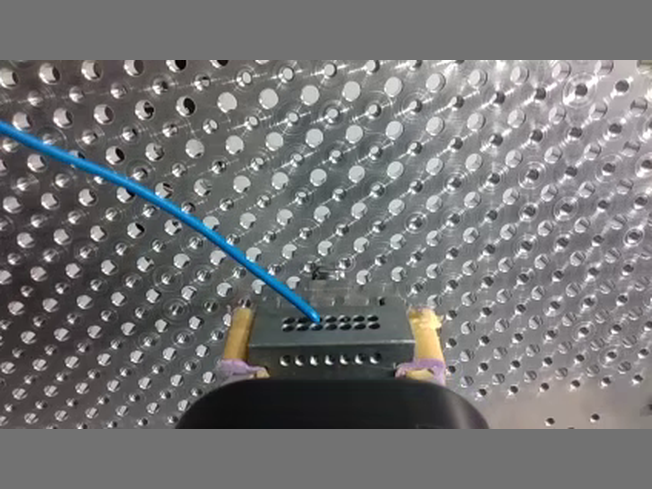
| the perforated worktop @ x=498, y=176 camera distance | 24.5 cm |
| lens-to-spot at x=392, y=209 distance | 25.0 cm |
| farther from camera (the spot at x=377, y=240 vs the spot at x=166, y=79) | the spot at x=377, y=240 |
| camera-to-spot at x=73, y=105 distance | 22.1 cm |
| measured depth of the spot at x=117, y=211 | 24.5 cm |
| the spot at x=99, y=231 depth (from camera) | 25.2 cm |
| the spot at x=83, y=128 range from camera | 22.6 cm |
